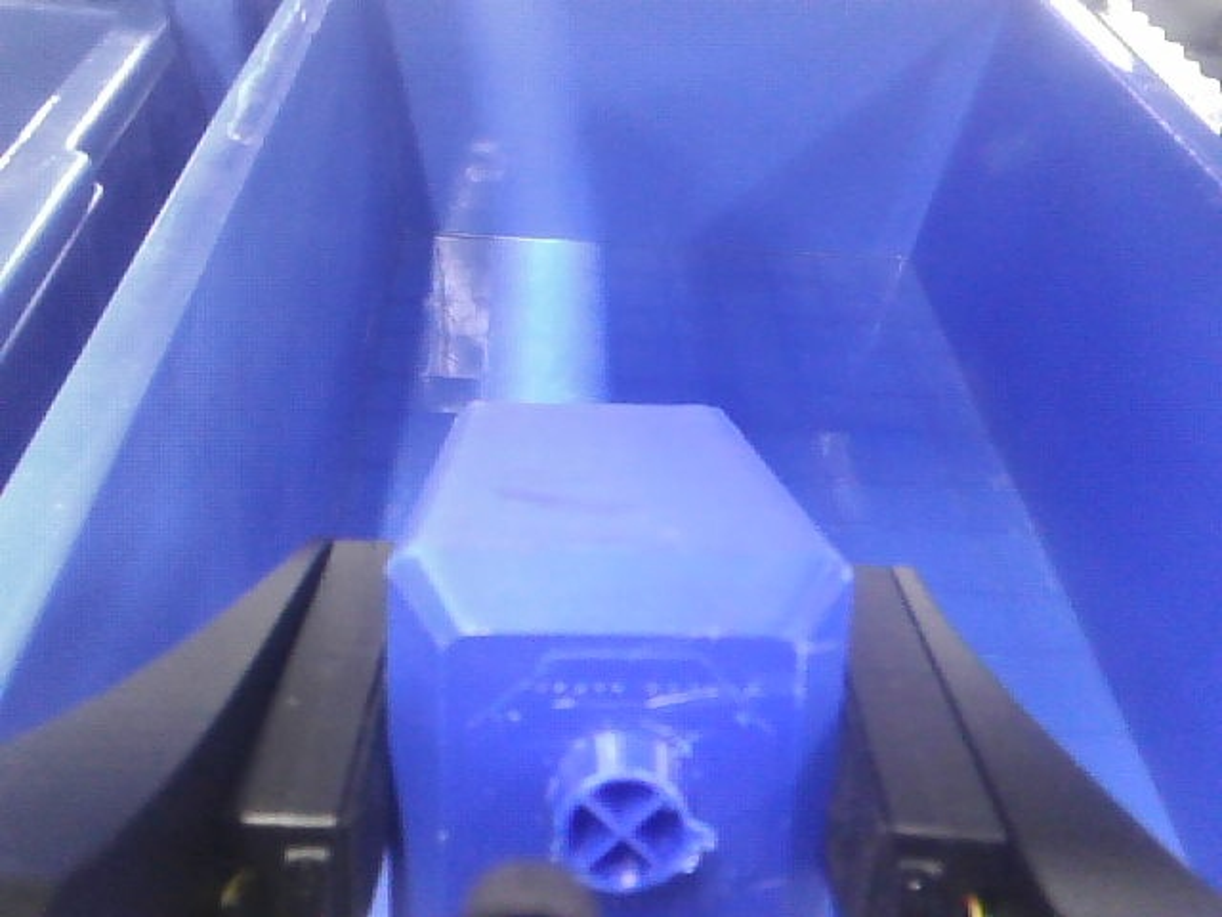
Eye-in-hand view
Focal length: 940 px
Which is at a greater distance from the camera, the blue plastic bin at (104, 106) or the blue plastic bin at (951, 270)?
the blue plastic bin at (951, 270)

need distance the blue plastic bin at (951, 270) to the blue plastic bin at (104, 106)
40.2 centimeters

